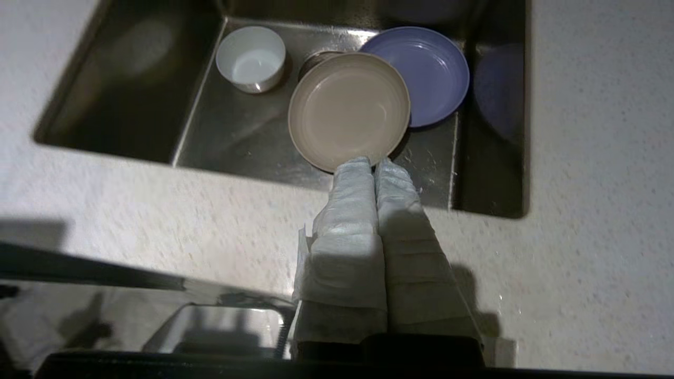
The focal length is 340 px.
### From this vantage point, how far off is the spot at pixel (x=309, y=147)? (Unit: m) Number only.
0.530

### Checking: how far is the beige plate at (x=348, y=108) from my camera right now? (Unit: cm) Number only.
53.3

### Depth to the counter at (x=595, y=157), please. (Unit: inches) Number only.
11.9

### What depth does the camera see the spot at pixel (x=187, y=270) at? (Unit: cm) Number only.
29.4

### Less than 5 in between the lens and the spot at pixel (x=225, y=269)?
no

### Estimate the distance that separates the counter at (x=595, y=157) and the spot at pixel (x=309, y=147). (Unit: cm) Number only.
36.1

